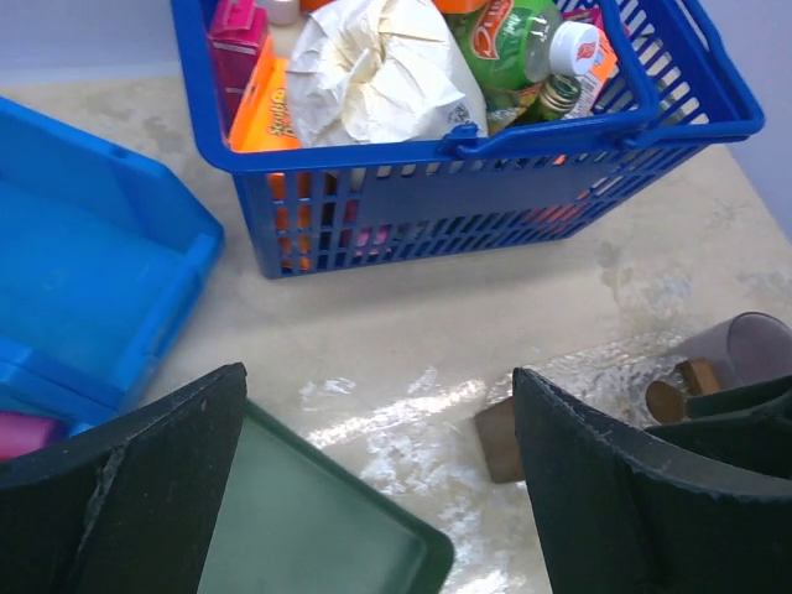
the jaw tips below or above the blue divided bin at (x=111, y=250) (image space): Below.
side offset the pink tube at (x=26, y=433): Left by 9.4 in.
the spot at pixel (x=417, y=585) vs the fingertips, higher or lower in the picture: Lower.
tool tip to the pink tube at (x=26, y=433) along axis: 2.5 in.
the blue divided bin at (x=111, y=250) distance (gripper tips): 13.9 in.
